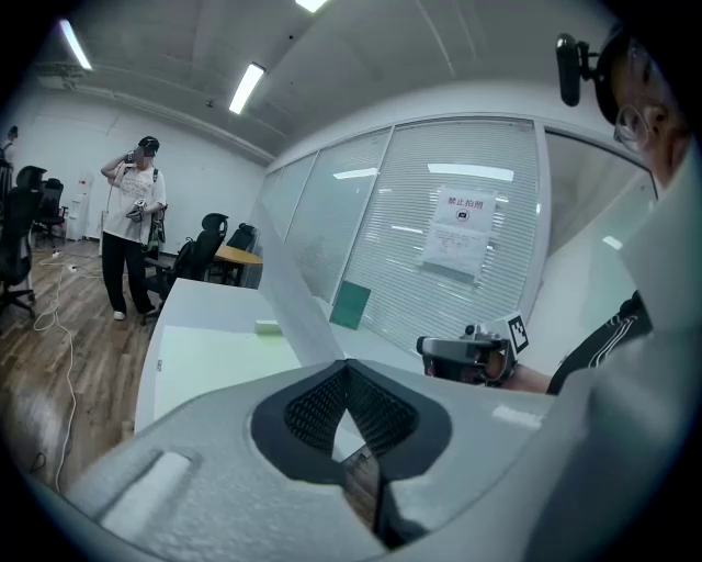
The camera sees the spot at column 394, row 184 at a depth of 1.08 m.
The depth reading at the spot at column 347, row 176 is 1.44 m.
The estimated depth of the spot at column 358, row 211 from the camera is 1.27 m.
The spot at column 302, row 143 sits 2.41 m from the camera.
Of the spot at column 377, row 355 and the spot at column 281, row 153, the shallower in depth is the spot at column 377, row 355.
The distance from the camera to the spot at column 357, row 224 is 1.25 m.
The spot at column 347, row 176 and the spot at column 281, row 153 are 2.92 m apart.
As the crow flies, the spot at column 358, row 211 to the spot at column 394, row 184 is 0.35 m.
